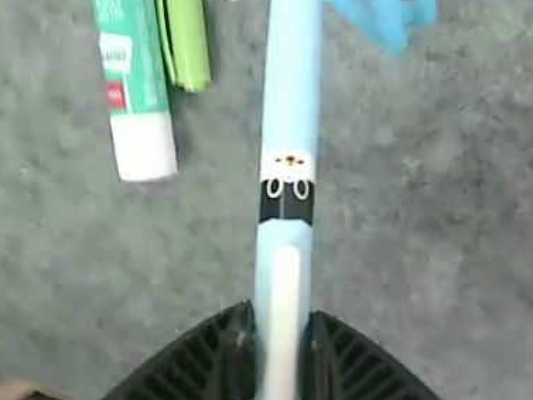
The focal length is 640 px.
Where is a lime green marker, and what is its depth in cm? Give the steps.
Pixel: (185, 23)
Edges: (159, 26), (205, 20)
Span in the image = √((205 − 159)² + (26 − 20)²) = 46 px
Actual span ≈ 1.6 cm
Depth = focal length × actual span ÷ span in the image = 640 × 1.6 ÷ 46 = 22.3 cm
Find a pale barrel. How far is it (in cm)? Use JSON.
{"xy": [279, 362], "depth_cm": 13.3}
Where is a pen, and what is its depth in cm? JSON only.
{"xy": [290, 101], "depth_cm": 13.7}
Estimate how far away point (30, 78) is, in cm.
22.6
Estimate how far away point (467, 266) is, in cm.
26.0
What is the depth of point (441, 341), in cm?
26.5
